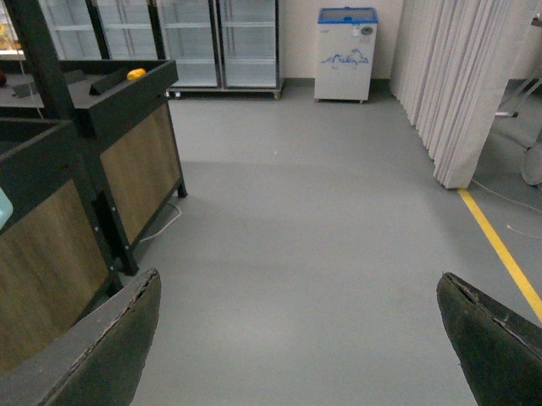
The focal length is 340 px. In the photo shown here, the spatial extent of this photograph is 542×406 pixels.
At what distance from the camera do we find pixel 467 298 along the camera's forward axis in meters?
0.086

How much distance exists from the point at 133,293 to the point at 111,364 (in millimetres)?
17

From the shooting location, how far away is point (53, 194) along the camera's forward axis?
0.951m

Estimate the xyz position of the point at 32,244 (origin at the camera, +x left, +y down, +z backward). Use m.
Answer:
(0.629, 0.097, -0.880)

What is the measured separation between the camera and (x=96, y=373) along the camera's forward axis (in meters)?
0.069

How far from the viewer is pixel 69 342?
0.068 meters

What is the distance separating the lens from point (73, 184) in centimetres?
102.9

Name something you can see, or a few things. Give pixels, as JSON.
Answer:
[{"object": "small yellow fruit", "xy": [135, 75]}, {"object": "black display stand", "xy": [127, 101]}]

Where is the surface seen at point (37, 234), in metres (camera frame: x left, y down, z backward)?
(0.626, 0.074, -0.895)

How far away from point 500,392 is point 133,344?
0.284ft

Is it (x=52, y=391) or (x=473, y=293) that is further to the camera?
(x=473, y=293)

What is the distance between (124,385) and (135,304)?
0.74 inches

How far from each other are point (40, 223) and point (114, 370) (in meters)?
1.017

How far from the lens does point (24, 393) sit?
0.187ft

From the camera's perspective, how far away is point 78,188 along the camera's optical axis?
3.459 feet

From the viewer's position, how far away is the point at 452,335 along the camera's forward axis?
9.1cm
